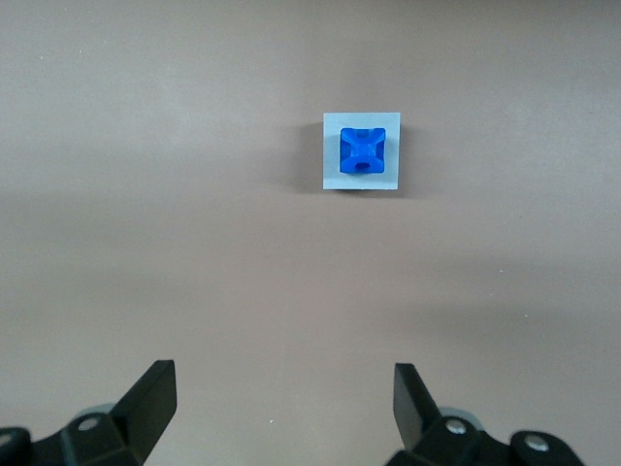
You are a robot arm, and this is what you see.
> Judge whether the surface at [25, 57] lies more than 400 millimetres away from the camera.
yes
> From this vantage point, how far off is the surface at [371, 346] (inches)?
Depth: 22.5 inches.
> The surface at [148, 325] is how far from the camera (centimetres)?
Roughly 58.8 centimetres.
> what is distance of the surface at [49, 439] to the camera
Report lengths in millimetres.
About 94 millimetres from the camera.
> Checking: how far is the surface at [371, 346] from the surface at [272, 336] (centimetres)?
They're about 15.3 centimetres apart.
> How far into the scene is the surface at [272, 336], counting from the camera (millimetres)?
578 millimetres, roughly.
